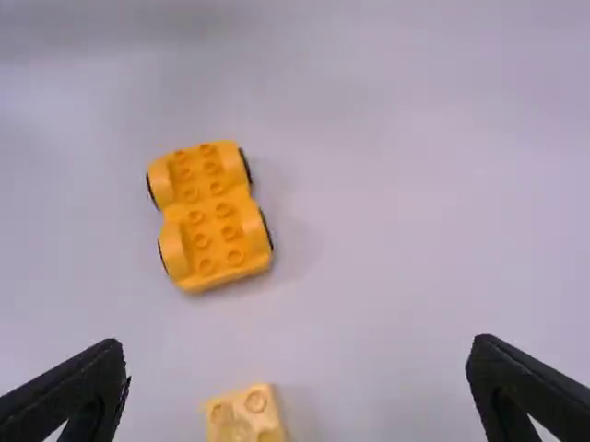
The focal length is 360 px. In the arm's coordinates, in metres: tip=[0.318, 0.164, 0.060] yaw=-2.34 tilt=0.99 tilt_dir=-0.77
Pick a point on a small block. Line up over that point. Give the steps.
Small block: pixel (245, 413)
Going straight down, the gripper lands at: (298, 397)
Error right in the image: about -0.023 m
Error up in the image: about -0.009 m
Image right, in the arm's axes = (cos(yaw), sin(yaw)) = (cos(-2.34), sin(-2.34)) = (-0.696, -0.718)
Image up, in the arm's axes = (-sin(yaw), cos(yaw)) = (0.718, -0.696)
Move = error right * image right + error up * image up = -0.023 * (-0.696, -0.718) + (-0.009) * (0.718, -0.696) = (0.010, 0.023) m
Target = tip + move = (0.318, 0.164) + (0.010, 0.023) = (0.328, 0.187) m
Length of the move = sqrt(0.010^2 + 0.023^2) = 0.025 m
Lined up already (within 0.02 m)? 0.025 >= 0.02, so no
